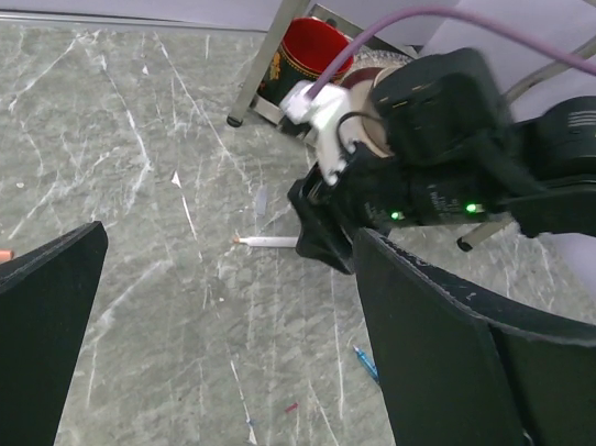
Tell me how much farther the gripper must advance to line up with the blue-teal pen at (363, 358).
0.078 meters
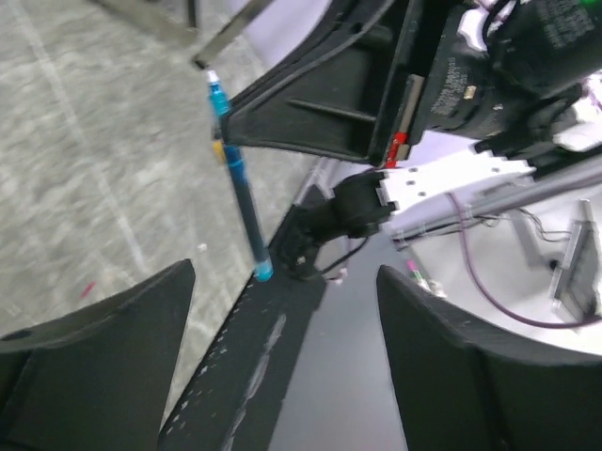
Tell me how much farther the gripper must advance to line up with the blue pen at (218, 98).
0.066 meters
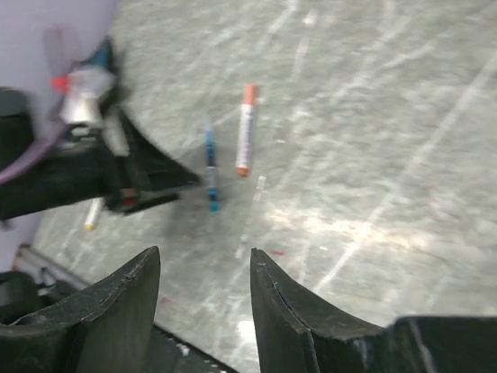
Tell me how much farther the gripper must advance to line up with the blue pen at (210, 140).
0.302 meters
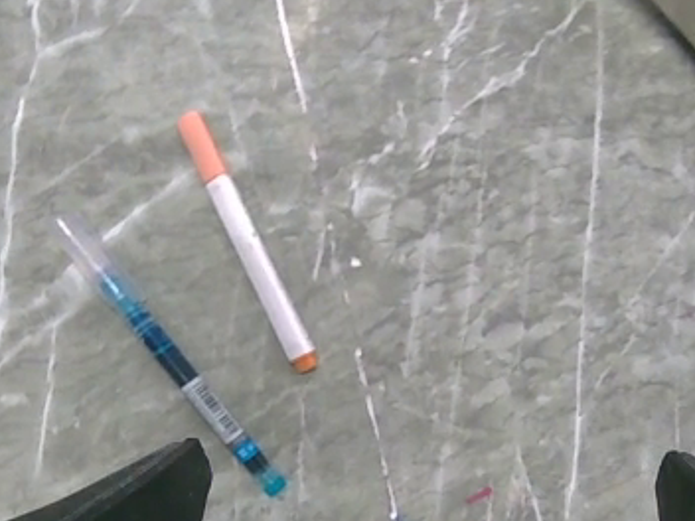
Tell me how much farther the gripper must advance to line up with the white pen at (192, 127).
0.215 meters
